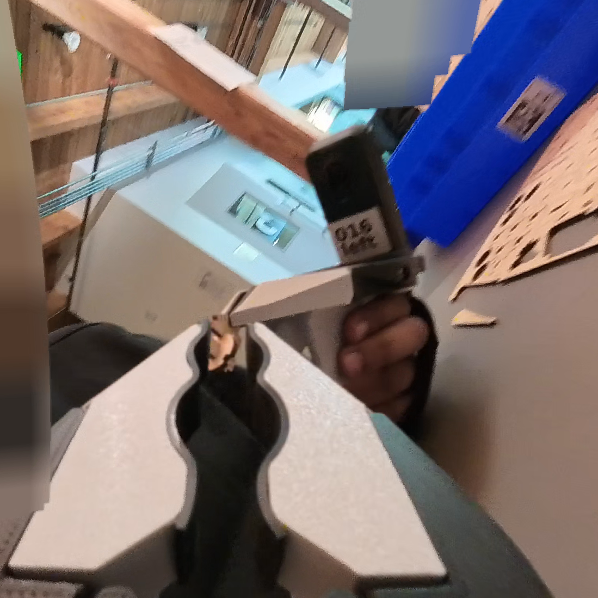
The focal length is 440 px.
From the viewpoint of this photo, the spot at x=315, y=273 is 8 inches away.
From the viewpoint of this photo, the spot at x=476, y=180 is 19 inches away.
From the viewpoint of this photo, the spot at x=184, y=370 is 4 inches away.
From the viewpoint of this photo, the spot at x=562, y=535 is 6 inches away.
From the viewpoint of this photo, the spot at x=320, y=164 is 12 inches away.
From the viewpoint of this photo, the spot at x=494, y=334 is 11 inches away.
